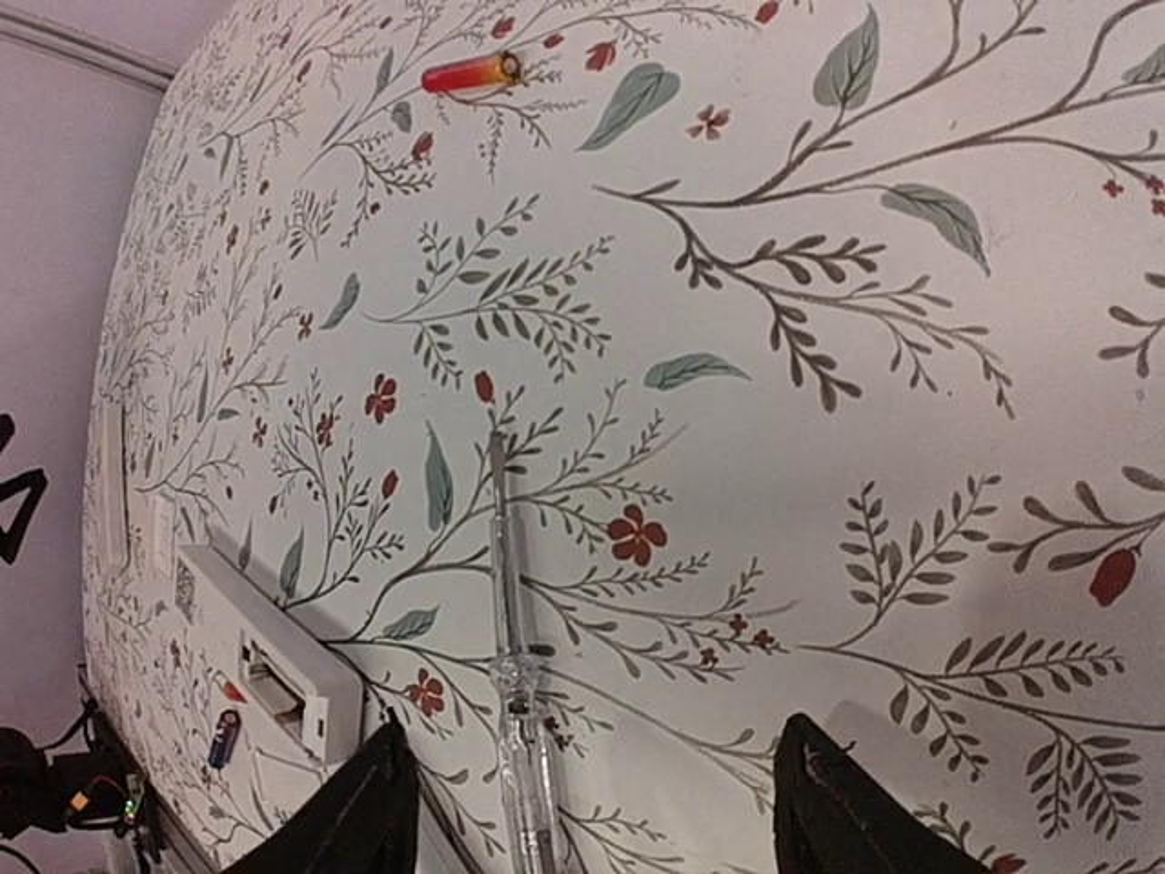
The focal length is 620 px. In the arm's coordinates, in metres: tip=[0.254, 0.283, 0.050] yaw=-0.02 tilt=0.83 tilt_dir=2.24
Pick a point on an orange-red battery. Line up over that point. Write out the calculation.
Orange-red battery: at (499, 68)
Going straight down, the gripper lands at: (699, 696)
Error right in the image ≈ -0.051 m
Error up in the image ≈ 0.181 m
Image right, in the arm's axes = (cos(yaw), sin(yaw)) = (cos(-0.02), sin(-0.02)) = (1.000, -0.020)
Image up, in the arm's axes = (-sin(yaw), cos(yaw)) = (0.020, 1.000)
Move = error right × image right + error up × image up = -0.051 × (1.000, -0.020) + 0.181 × (0.020, 1.000) = (-0.047, 0.182) m
New position = tip + move = (0.254, 0.283) + (-0.047, 0.182) = (0.207, 0.465) m
Distance to move = √((-0.047)² + 0.182²) = 0.188 m
Lined up to begin with (within 0.02 m)? 0.188 ≥ 0.02, so no
